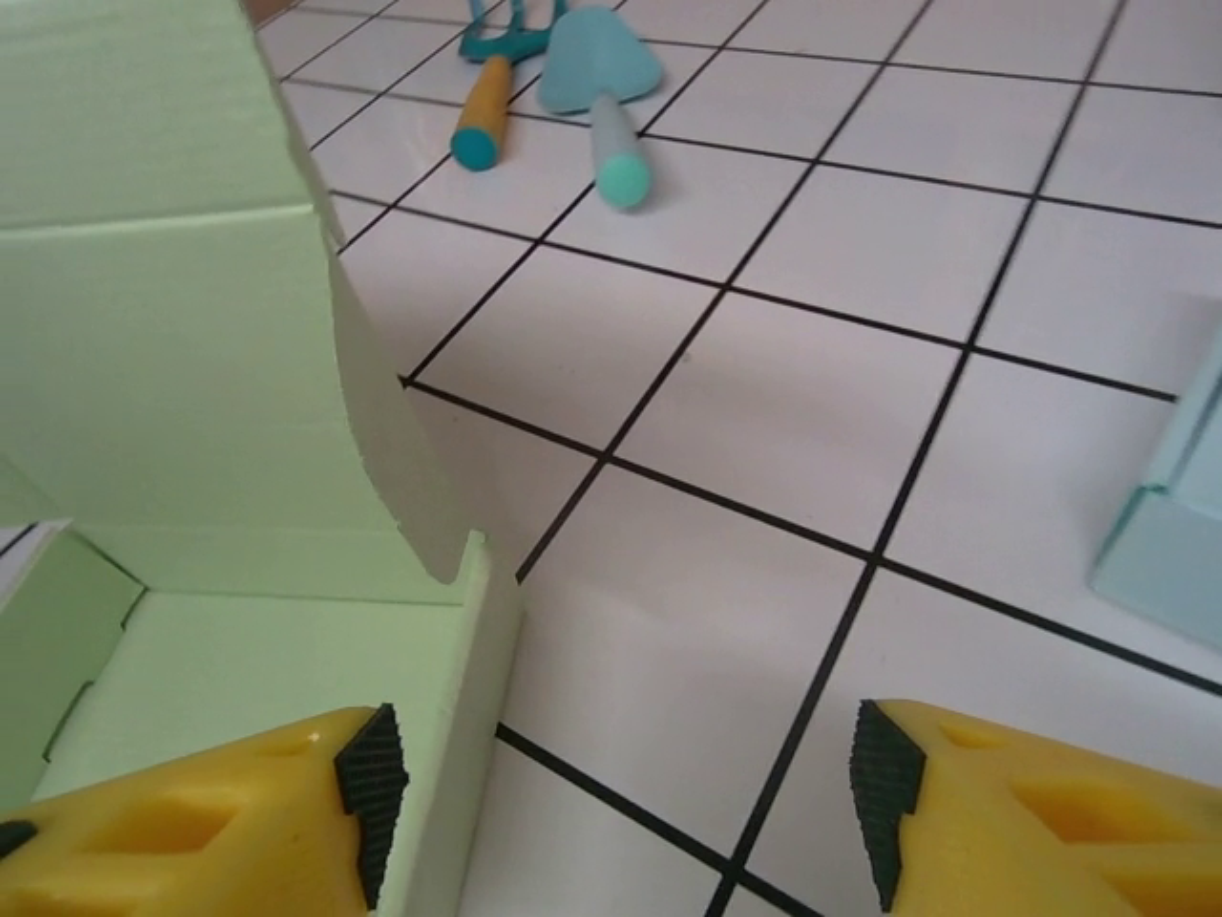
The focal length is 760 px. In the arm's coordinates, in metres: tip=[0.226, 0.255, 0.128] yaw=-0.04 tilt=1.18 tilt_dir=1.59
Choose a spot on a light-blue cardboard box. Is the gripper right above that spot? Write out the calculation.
Light-blue cardboard box: at (1159, 558)
Where the gripper would land: below the picture
Error right in the picture ≈ 0.128 m
Error up in the picture ≈ 0.073 m
Picture right, in the arm's axes = (cos(yaw), sin(yaw)) = (cos(-0.04), sin(-0.04)) = (0.999, -0.040)
Picture up, in the arm's axes = (-sin(yaw), cos(yaw)) = (0.040, 0.999)
Move = error right × picture right + error up × picture up = 0.128 × (0.999, -0.040) + 0.073 × (0.040, 0.999) = (0.131, 0.068) m
Goal = tip + move = (0.226, 0.255) + (0.131, 0.068) = (0.357, 0.323) m
Distance to move = √(0.131² + 0.068²) = 0.148 m
Lined up (within 0.02 m)? 0.148 ≥ 0.02, so no
